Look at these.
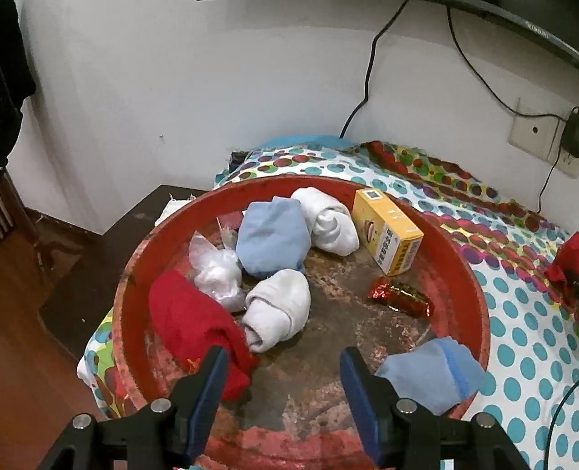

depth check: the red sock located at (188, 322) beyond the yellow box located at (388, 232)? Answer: No
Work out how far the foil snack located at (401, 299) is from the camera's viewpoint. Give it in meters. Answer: 0.230 m
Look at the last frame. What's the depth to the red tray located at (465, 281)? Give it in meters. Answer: 0.226 m
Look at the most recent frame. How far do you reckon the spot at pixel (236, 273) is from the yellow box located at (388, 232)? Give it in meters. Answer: 0.146 m
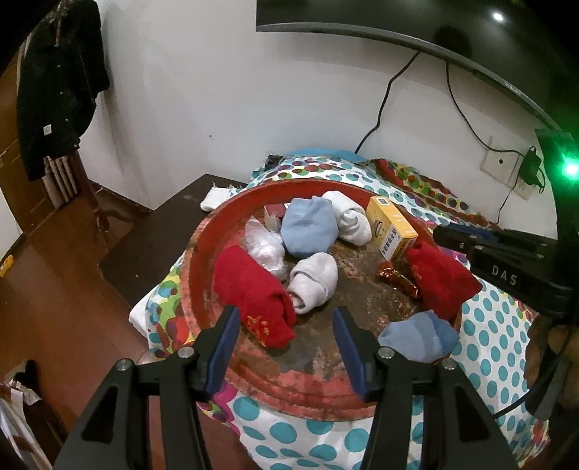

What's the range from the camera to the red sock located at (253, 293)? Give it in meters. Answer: 0.173 m
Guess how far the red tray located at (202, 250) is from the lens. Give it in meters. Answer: 0.249 m
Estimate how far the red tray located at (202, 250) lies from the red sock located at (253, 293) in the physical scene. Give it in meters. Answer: 0.110 m
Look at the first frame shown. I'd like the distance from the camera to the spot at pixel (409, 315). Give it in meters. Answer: 0.231 m
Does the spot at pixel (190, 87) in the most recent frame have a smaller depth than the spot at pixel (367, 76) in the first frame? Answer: No
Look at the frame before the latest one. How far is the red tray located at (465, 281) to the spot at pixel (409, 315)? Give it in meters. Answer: 0.066 m
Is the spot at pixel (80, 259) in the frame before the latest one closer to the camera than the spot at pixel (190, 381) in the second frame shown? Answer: No
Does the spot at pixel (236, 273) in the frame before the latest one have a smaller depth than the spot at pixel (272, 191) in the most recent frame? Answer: Yes
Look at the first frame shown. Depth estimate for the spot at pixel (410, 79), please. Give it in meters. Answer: 0.373 m
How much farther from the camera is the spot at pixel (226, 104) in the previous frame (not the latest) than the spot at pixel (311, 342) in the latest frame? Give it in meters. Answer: 0.323 m
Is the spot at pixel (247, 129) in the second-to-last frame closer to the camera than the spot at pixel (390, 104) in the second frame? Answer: No
